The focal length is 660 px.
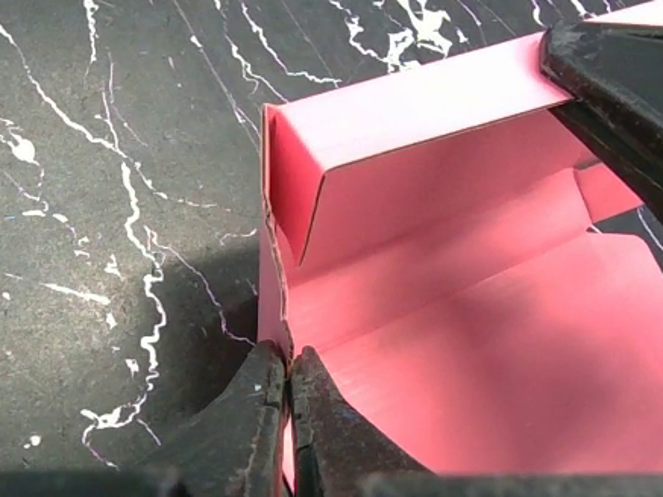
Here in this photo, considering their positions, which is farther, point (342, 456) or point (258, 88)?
point (258, 88)

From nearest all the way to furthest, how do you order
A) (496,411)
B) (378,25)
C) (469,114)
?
(469,114)
(496,411)
(378,25)

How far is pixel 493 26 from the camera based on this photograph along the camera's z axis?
11.31 inches

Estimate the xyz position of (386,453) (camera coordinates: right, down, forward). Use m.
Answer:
(0.007, 0.027, 0.084)

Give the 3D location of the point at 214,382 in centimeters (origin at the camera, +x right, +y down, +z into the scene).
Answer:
(-3.5, 4.0, 19.1)

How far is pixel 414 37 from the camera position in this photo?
0.869ft

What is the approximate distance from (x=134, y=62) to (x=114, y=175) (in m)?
0.039

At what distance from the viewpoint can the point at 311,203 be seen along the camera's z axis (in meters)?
0.138

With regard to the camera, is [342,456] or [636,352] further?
[636,352]

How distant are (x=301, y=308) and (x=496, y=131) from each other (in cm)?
7.7

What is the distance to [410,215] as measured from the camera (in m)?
0.205

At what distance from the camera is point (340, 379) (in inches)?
8.02

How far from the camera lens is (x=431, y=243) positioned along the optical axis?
8.73 inches

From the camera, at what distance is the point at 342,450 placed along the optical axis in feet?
0.277

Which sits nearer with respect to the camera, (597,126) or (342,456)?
(342,456)

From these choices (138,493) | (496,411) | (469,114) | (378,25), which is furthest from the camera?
(378,25)

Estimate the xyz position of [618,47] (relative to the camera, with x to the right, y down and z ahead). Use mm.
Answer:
(64, -44, 151)

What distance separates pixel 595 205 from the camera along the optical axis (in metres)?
0.249

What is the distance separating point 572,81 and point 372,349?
0.332 feet

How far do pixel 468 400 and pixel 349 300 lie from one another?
51 mm

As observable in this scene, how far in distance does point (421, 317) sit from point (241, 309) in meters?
0.061

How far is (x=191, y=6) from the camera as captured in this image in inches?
8.80
